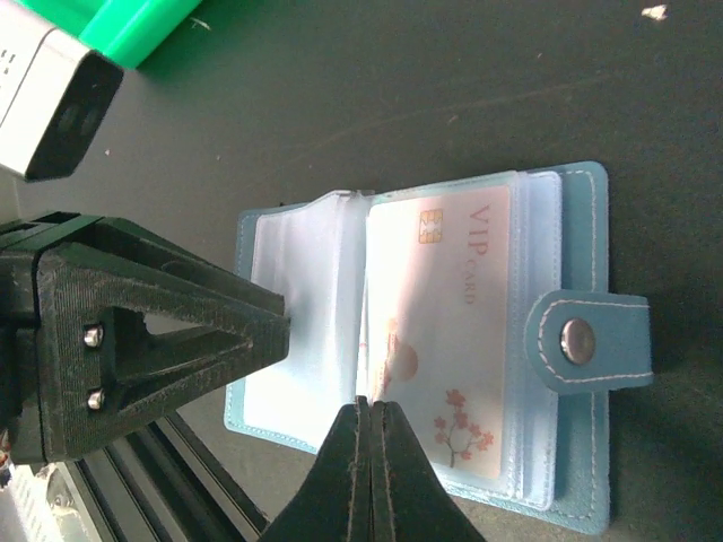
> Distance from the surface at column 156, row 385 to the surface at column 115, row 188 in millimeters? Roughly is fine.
240
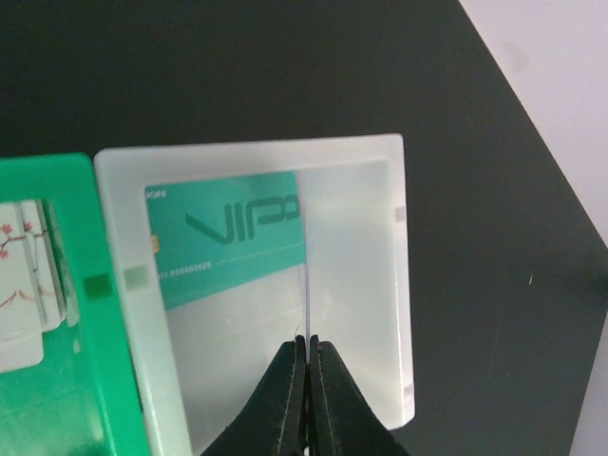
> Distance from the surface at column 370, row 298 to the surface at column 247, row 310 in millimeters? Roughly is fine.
70
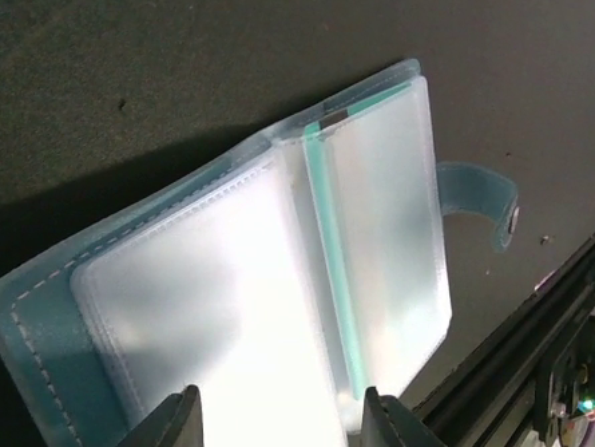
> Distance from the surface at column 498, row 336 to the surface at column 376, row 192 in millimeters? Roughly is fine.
185
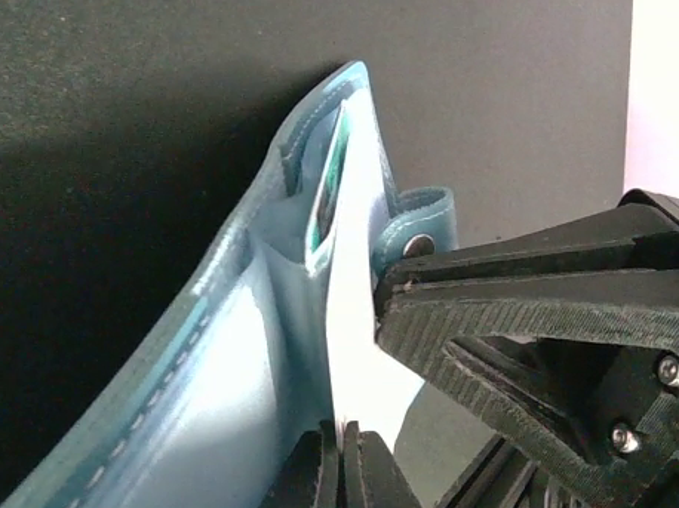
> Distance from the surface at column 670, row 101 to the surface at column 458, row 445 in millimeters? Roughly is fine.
543
